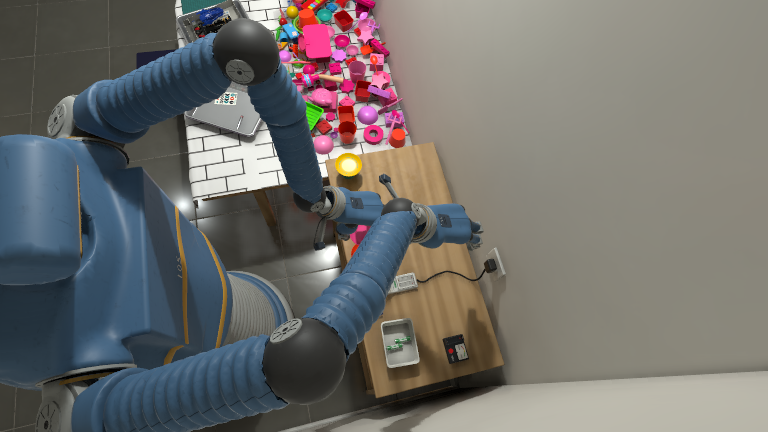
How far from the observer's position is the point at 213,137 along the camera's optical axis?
6.197ft

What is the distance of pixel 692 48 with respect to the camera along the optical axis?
560 mm

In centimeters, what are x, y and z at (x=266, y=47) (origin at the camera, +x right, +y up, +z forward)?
(-19.5, 28.0, 72.9)

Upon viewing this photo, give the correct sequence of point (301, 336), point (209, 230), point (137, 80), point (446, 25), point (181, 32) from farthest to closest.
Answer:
point (209, 230)
point (181, 32)
point (446, 25)
point (137, 80)
point (301, 336)

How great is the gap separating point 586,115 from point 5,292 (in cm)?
101.4

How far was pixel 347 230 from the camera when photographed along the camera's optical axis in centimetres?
122.5

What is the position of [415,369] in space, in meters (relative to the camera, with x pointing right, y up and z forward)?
(0.096, -0.467, 1.334)

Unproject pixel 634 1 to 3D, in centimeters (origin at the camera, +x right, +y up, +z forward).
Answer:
(36.3, 31.1, 63.5)

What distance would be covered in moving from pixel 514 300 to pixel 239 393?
86.6 cm

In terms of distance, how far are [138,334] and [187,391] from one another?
25.6cm

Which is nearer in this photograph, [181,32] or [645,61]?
[645,61]

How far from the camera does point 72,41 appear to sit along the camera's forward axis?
261.2 cm

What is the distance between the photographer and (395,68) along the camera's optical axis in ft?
6.67

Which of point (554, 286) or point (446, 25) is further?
point (446, 25)

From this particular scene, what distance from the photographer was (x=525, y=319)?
46.63 inches

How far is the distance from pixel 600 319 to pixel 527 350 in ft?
1.28

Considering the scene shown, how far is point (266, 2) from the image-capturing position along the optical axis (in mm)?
2200

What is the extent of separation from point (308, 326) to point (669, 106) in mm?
578

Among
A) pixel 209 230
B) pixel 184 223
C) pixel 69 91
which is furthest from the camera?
pixel 69 91

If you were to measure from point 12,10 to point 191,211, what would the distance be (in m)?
1.79

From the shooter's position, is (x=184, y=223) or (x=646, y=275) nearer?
(x=646, y=275)

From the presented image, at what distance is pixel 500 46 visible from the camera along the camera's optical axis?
1041mm

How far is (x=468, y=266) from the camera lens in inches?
57.98
